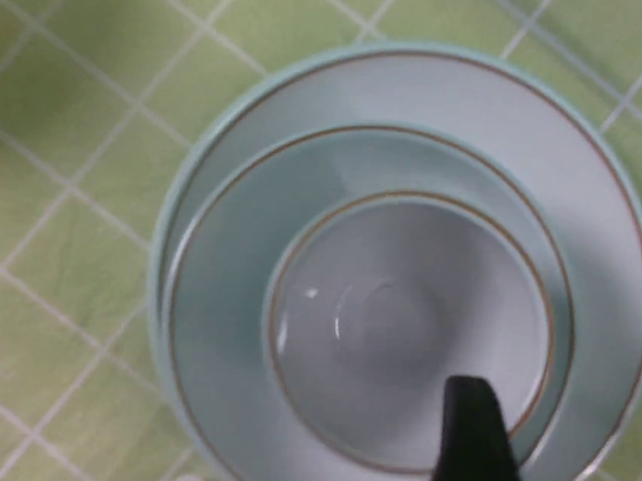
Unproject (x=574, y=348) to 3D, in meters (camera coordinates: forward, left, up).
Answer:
(0.219, -0.082, -0.035)

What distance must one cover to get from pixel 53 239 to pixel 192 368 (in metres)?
0.06

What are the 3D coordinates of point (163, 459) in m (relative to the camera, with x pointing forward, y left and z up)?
(0.219, 0.049, -0.069)

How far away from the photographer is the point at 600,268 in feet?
0.72

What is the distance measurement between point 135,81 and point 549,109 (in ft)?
0.44

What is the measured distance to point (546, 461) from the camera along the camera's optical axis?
8.50 inches

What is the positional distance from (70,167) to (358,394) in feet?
0.38

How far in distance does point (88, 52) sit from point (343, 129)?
8.5cm

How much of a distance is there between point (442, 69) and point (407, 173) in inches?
1.41

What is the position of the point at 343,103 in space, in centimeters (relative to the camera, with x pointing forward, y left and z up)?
(22.2, -0.7, 4.4)

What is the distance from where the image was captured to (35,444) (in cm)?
21.8

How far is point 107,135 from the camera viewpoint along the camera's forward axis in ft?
0.72

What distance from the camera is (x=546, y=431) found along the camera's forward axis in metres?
0.22

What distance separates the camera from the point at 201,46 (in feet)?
0.73

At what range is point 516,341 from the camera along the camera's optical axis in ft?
0.72

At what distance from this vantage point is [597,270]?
22.0cm

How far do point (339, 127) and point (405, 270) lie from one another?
5.1 cm

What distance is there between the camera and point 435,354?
221 mm
